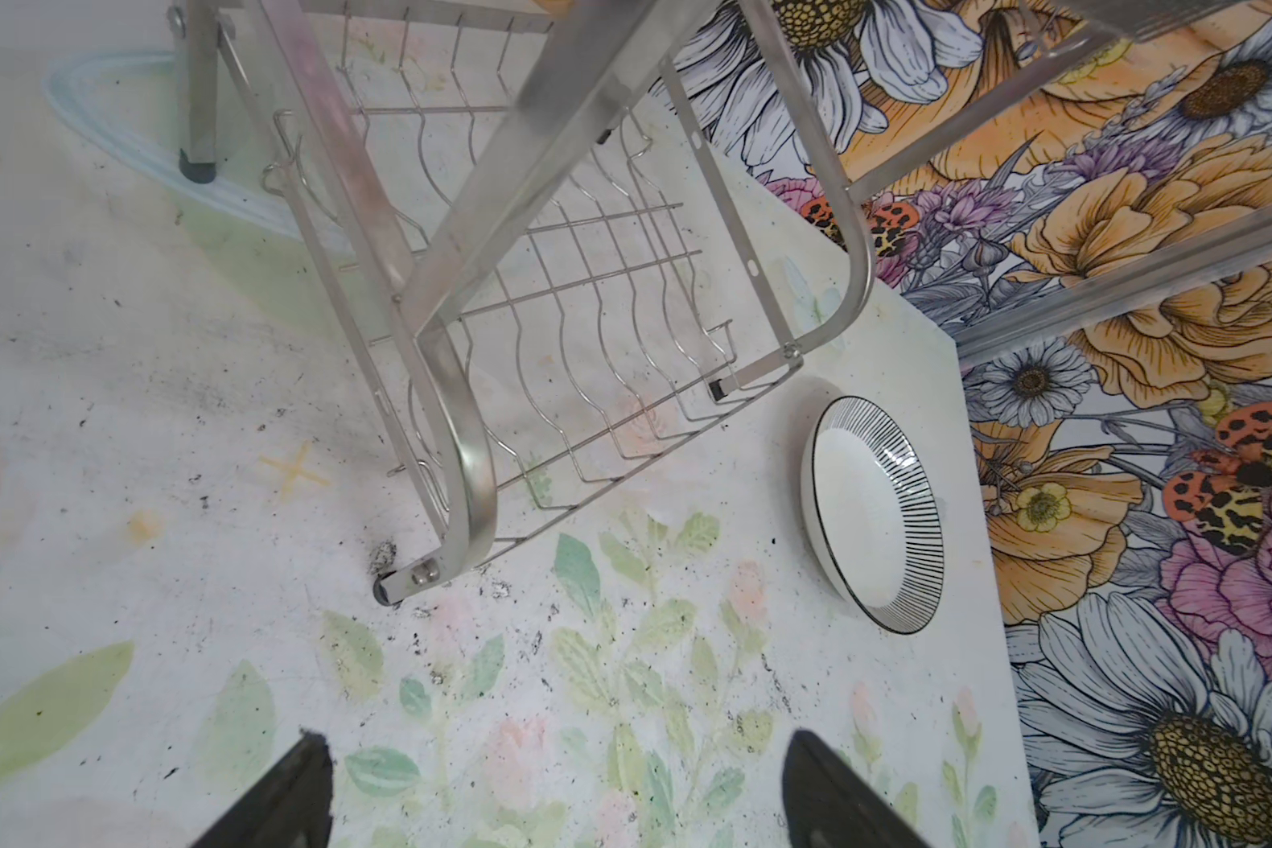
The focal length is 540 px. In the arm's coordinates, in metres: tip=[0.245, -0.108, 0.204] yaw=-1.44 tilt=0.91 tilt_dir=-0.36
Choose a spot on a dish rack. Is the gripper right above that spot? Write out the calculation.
Dish rack: at (545, 364)
Where the gripper would land: (349, 687)
Offset right in the image ≈ 0.107 m
Offset up in the image ≈ 0.188 m
Image right, in the arm's axes = (cos(yaw), sin(yaw)) = (cos(-1.44), sin(-1.44)) = (0.130, -0.991)
Image up, in the arm's axes = (-sin(yaw), cos(yaw)) = (0.991, 0.130)
Move = offset right · image right + offset up · image up = 0.107 · (0.130, -0.991) + 0.188 · (0.991, 0.130) = (0.200, -0.082) m
Target = tip + move = (0.245, -0.108) + (0.200, -0.082) = (0.445, -0.190) m
Distance to move = √(0.200² + (-0.082)²) = 0.216 m
Lined up (within 0.02 m)? 0.216 ≥ 0.02, so no
